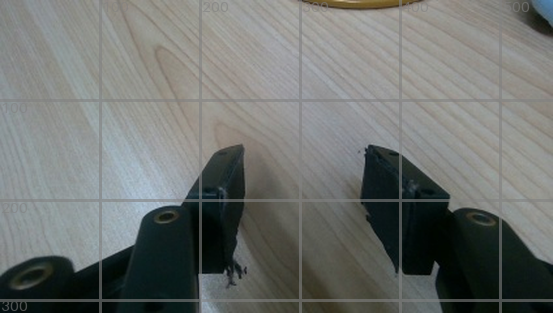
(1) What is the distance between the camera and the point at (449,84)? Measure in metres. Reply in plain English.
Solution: The camera is separated from the point at (449,84) by 0.129 m.
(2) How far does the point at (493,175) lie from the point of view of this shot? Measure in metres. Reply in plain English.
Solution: The z-distance from the camera to the point at (493,175) is 0.111 m.
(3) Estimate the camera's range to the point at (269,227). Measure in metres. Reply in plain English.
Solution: As far as I can tell, the point at (269,227) is 0.108 m from the camera.
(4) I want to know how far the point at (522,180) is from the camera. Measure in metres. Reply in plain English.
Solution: The camera is separated from the point at (522,180) by 0.110 m.
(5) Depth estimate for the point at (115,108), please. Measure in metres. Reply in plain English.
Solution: The z-distance from the camera to the point at (115,108) is 0.134 m.
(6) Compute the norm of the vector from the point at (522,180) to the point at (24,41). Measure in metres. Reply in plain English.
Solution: Straight-line distance, the point at (522,180) to the point at (24,41): 0.251 m.
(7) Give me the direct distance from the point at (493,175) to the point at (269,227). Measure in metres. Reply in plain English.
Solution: Between the point at (493,175) and the point at (269,227), the distance is 0.091 m.
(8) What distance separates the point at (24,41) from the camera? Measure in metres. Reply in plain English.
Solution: The estimated depth of the point at (24,41) from the camera is 0.156 m.
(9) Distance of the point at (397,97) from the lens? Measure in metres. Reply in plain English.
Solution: Measured from the camera, the point at (397,97) is 0.127 m away.
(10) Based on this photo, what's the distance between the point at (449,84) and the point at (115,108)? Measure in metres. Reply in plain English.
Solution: The direct distance between the point at (449,84) and the point at (115,108) works out to 0.156 m.
